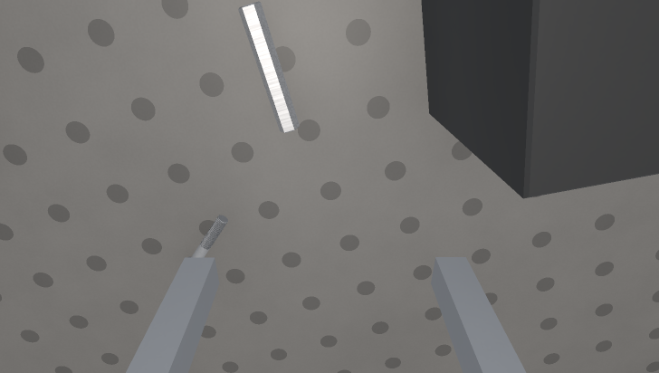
Q1. What's the camera-distance offset of the bolt at [211, 236] beyond point [596, 16]?
A1. 9.4 cm.

Q2. Next, the distance between point [111, 176] and the bolt at [211, 236].
A2. 4.8 cm.

Q3. Identify whichever of point [111, 176] and point [604, 290] lies farther from the camera.
A3. Point [604, 290].

Q4. Range to point [174, 175]?
A4. 15.3 cm.

Q5. Would you say point [635, 222] sits under 40 cm away from the camera?
A5. Yes.

Q6. Length of the straight line joining point [596, 16] and point [174, 175]?
A6. 14.4 cm.

Q7. How far back from the lens is point [506, 224]?
A7. 17.3 cm.

Q8. What depth would a depth sensor at the camera report for point [94, 256]?
A8. 16.9 cm.

